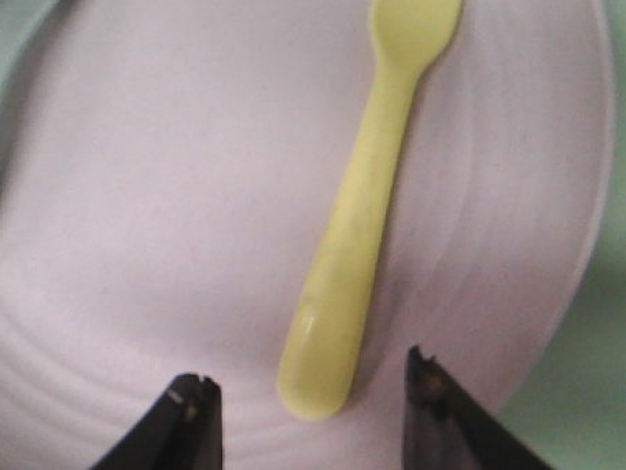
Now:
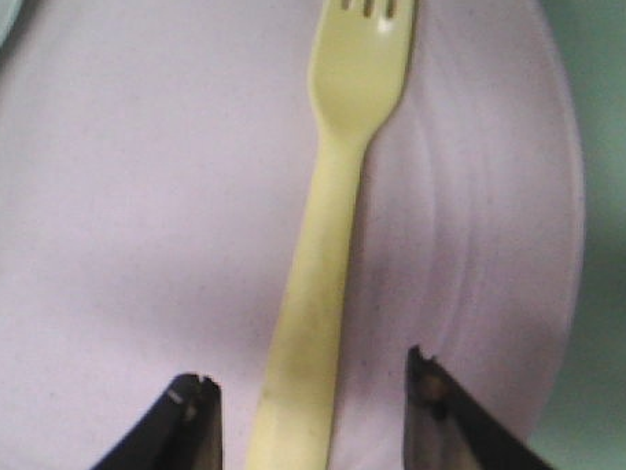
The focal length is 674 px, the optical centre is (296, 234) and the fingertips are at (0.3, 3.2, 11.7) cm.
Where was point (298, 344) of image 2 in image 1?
[341, 253]
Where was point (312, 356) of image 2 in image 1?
[352, 265]
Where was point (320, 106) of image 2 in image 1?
[379, 36]
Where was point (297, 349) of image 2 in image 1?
[340, 258]
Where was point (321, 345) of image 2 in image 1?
[362, 259]
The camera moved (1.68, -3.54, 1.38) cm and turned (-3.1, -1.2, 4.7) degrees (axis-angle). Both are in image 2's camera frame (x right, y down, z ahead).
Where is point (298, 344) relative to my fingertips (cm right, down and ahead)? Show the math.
Same point in image 1: (341, 253)
Lens distortion: small
Without the rotation = (341, 253) rotated by (3.1, 1.2, -4.7) degrees = (355, 212)
Disparity in y = 212 - 344 = -132 px
Pixels from centre = 212 - 234 = -22 px
Depth = (focal length × move down - pixels from centre × move ahead) / disparity = (674 × (-3.54) - (-22) × 1.38) / (-132) = (-2385.96 - (-30.36)) / (-132) = -2355.6 / (-132) = 17.8 cm
Right of the camera = (x - centre x) × depth / focal length = (298 - 296) × 17.8 / 674 = 0.1 cm
Down from the camera = (y - centre y) × depth / focal length = (344 - 234) × 17.8 / 674 = 2.9 cm
Offset = (right, down, depth) - fingertips = (0.1, 2.9, 17.8) - (0.3, 3.2, 11.7) = (-0.2, -0.3, 6.1) cm
Between the fingers? no
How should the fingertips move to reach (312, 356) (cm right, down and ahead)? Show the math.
Same point in image 1: (352, 265)
Lens distortion: small
Without the rotation = (352, 265) rotated by (3.1, 1.2, -4.7) degrees = (367, 223)
Disparity in y = 223 - 356 = -133 px
Pixels from centre = 223 - 234 = -11 px
Depth = (focal length × move down - pixels from centre × move ahead) / disparity = (674 × (-3.54) - (-11) × 1.38) / (-133) = (-2385.96 - (-15.18)) / (-133) = -2370.78 / (-133) = 17.8 cm
Right of the camera = (x - centre x) × depth / focal length = (312 - 296) × 17.8 / 674 = 0.4 cm
Down from the camera = (y - centre y) × depth / focal length = (356 - 234) × 17.8 / 674 = 3.2 cm
Offset = (right, down, depth) - fingertips = (0.4, 3.2, 17.8) - (0.3, 3.2, 11.7) = (0.1, 0.0, 6.1) cm
Between the fingers? no
